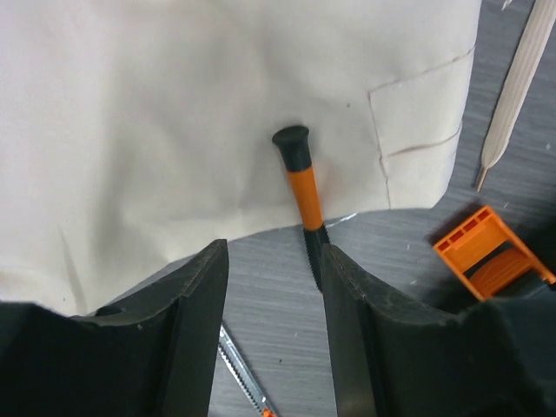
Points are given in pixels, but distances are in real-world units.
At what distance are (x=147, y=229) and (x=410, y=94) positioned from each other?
13.0cm

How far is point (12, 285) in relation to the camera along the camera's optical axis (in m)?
0.15

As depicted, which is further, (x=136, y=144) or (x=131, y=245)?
(x=131, y=245)

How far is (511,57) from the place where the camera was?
159 millimetres

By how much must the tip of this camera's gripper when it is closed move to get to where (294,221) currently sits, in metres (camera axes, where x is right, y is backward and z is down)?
(0.010, -0.025, -0.011)

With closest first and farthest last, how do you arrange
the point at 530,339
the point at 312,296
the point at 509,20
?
the point at 530,339 < the point at 509,20 < the point at 312,296

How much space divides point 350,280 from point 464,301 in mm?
147

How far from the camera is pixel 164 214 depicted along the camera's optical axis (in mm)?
158

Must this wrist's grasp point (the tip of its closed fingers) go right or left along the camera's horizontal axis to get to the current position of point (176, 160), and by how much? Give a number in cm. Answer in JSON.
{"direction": "left", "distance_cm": 4.1}

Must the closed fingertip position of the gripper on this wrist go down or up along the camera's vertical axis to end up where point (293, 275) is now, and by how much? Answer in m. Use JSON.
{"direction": "down", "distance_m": 0.020}

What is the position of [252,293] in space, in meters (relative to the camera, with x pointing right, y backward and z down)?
(-0.016, -0.196, 0.048)

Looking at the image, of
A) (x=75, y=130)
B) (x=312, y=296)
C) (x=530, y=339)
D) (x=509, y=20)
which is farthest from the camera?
(x=312, y=296)

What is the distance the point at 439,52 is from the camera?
5.05 inches

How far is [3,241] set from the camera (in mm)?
140

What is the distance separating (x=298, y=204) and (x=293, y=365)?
0.12 m

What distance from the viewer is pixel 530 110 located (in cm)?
16.9

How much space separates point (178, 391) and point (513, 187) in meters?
0.19

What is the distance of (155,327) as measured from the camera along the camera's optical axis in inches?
2.45

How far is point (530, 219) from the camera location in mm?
191

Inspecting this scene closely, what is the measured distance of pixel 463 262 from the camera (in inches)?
7.44

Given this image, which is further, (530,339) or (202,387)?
(202,387)

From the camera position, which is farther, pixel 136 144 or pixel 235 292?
pixel 235 292

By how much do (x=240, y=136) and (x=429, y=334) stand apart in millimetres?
114

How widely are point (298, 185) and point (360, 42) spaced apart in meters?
0.06

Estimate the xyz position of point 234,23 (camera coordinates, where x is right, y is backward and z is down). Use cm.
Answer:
(-1.6, -11.8, -6.5)

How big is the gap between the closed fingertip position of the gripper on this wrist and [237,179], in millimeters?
35

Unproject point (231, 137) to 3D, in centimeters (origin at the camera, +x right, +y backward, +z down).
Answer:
(-2.0, -14.2, -3.0)
